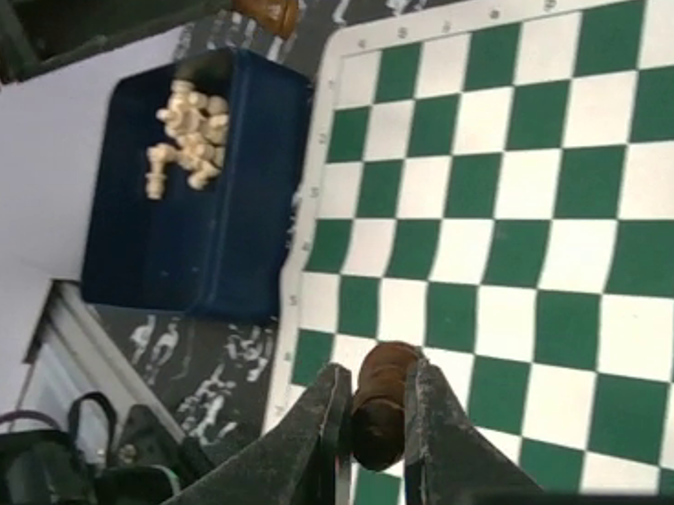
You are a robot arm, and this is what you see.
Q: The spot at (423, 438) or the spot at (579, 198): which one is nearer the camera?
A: It's the spot at (423, 438).
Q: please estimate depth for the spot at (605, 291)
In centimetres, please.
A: Depth: 36.3 centimeters.
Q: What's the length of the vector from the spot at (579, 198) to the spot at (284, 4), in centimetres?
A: About 16.8 centimeters, straight-line.
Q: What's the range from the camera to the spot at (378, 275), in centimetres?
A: Close to 47.9 centimeters.
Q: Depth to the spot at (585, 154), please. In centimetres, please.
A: Roughly 38.6 centimeters from the viewpoint.
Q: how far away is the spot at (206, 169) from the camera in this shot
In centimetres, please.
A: It's about 62.0 centimeters away.
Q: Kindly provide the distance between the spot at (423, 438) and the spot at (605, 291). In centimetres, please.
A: approx 28.6 centimeters
